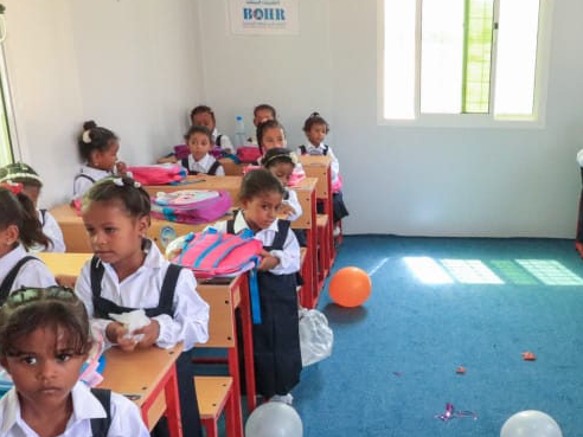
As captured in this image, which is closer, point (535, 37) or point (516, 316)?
point (516, 316)

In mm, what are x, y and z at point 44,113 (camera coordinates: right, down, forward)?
(-1182, -505, 3823)

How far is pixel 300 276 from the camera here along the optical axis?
4.32 metres

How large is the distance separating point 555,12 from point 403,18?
1.24m

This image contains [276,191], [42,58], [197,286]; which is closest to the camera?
[197,286]

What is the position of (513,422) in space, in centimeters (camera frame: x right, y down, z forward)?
(88, 81, 269)

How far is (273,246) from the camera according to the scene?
3.12 metres

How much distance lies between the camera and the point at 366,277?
4.55 meters

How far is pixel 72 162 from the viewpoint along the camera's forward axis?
4.11 meters

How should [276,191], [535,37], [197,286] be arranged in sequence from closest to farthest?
1. [197,286]
2. [276,191]
3. [535,37]

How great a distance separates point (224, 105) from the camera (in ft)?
20.5

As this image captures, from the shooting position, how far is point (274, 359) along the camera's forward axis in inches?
127

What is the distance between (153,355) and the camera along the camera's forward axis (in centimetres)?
202

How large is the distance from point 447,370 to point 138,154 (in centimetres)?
252

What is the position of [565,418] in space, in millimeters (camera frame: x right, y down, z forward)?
(1257, 918, 3069)

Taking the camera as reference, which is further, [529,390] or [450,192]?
[450,192]

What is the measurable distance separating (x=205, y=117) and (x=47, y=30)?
190 cm

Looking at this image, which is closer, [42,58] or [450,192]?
[42,58]

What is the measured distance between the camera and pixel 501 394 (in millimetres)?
3321

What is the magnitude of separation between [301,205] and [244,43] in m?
2.24

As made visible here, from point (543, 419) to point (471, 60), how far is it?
14.1 feet

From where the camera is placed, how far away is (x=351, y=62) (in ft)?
19.7

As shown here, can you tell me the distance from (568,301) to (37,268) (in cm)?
340
